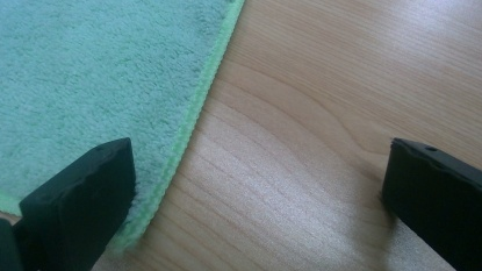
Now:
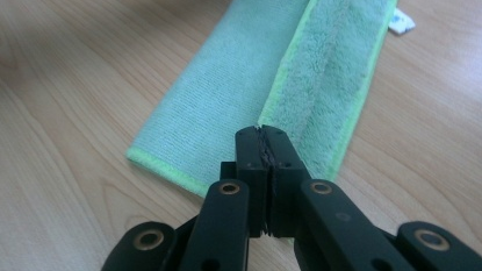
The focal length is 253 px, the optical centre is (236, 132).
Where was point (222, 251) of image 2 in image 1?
on the gripper
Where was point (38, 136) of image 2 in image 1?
out of view
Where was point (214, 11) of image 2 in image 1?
out of view
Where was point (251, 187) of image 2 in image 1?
on the gripper
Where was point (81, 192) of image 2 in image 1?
out of view
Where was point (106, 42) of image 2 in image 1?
out of view
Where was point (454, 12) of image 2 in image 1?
out of view
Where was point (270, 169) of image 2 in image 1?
on the gripper
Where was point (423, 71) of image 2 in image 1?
out of view
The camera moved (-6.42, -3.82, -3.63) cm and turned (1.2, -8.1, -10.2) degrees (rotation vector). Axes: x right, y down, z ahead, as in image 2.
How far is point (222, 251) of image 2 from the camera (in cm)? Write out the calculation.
In image 1: it moves with the camera, so can't triangulate
Depth ≈ 5.1 cm
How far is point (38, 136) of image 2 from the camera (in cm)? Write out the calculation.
In image 1: out of view, so can't triangulate
Depth ≈ 17.6 cm
